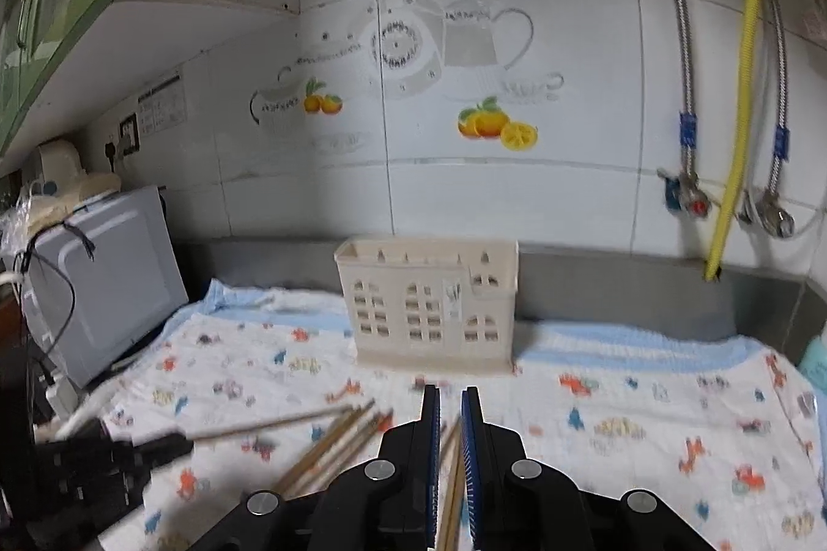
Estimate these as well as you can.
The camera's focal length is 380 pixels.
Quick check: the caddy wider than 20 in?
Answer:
no
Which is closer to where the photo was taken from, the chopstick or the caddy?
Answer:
chopstick
